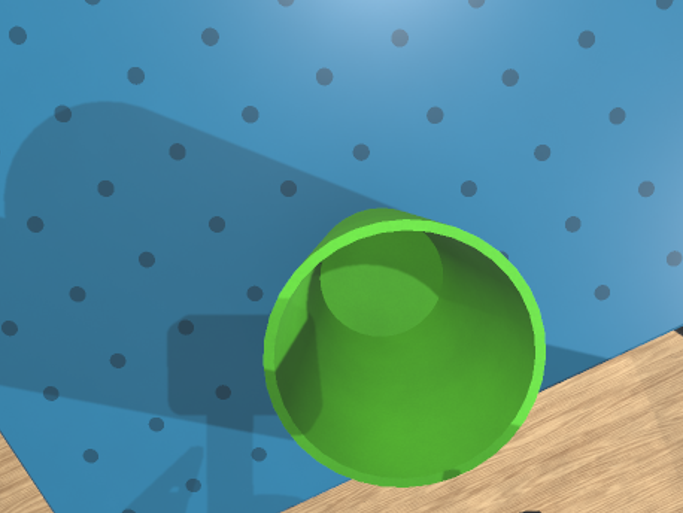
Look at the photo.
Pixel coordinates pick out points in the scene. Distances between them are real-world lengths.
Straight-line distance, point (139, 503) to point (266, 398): 7.4 centimeters.
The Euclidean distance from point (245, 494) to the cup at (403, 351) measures 10.0 centimeters.
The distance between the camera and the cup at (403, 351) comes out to 29.4 centimeters.
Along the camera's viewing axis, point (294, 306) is 23.8 centimeters out.
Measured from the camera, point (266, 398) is 31.8 centimeters away.
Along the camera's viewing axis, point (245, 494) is 32.8 centimeters out.
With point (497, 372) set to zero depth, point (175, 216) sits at 6.5 centimeters.
